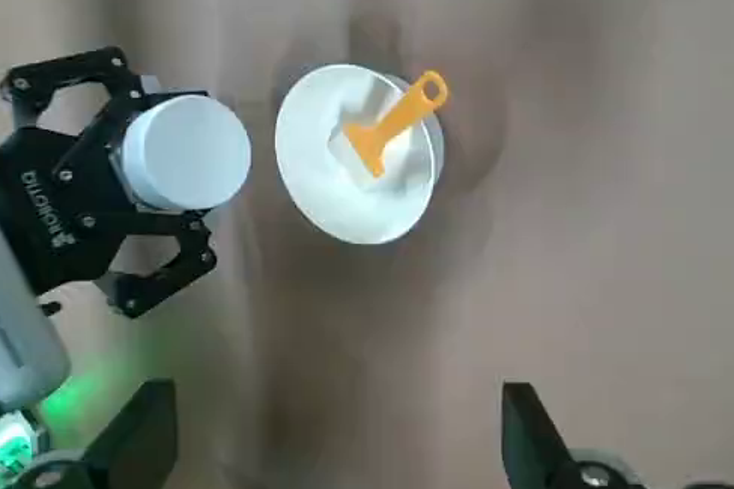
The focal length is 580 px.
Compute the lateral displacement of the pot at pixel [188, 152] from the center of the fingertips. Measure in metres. Left by 0.078m.
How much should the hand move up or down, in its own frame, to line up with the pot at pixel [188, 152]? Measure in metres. Up by 0.056m.
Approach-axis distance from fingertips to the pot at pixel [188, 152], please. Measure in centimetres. Roughly 12.0cm.
